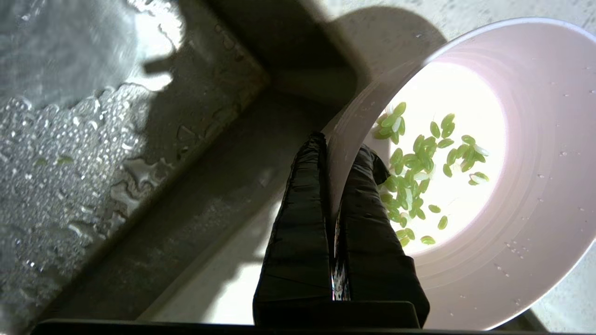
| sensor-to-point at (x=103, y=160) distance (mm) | 341 |
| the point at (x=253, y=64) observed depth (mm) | 344 |
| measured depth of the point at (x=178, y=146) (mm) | 358 |
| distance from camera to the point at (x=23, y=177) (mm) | 327 |
